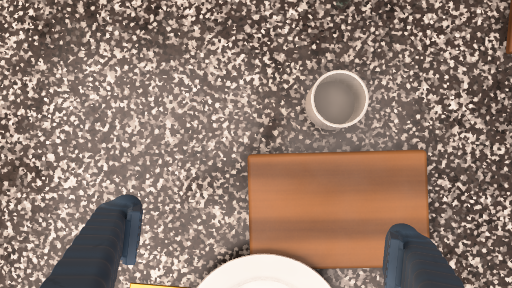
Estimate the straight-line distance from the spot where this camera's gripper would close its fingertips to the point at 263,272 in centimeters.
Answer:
12.3

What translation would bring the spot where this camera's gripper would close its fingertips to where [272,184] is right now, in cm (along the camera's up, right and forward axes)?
(3.1, 1.3, 11.0)

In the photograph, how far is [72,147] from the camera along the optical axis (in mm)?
431

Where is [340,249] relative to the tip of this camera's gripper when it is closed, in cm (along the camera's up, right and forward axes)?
(-4.1, 8.8, 10.8)

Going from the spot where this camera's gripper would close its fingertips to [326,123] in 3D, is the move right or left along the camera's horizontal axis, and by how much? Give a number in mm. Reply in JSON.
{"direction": "right", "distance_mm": 68}

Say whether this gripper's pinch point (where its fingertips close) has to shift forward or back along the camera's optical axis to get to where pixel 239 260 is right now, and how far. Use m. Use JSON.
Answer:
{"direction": "forward", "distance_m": 0.101}

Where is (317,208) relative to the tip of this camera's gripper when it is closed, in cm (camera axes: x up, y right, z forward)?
(0.4, 6.3, 10.9)

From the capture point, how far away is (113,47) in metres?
0.432

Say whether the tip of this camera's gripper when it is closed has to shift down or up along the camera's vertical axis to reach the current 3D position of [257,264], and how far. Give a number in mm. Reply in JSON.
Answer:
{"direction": "down", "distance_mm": 55}

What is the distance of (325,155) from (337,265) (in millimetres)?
122

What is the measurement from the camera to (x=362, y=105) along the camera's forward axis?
387 mm

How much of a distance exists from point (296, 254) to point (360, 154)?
0.131m

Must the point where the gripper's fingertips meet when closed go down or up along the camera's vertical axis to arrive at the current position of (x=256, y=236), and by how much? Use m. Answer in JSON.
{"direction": "down", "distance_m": 0.027}

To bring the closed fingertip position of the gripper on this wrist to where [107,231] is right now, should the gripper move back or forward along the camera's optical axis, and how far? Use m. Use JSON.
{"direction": "back", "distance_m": 0.091}

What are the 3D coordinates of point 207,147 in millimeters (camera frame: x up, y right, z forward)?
(-4, -57, 429)

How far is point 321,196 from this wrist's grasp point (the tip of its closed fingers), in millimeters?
129

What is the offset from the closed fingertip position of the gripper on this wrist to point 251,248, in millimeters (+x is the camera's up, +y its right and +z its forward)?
(-40, -10, 110)

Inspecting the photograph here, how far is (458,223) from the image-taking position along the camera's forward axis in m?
0.423

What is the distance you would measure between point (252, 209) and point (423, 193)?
189 millimetres

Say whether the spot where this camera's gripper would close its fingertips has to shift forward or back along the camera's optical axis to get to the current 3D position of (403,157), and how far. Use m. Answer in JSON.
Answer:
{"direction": "forward", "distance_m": 0.108}
